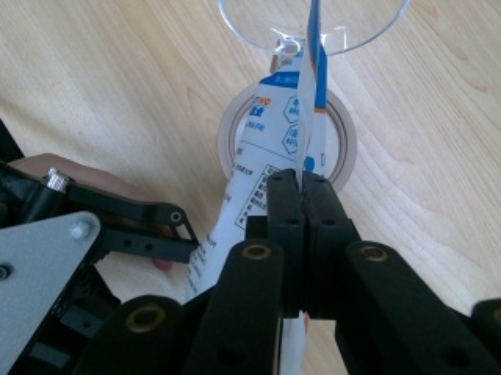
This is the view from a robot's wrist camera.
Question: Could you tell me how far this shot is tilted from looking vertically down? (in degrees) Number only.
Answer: 3

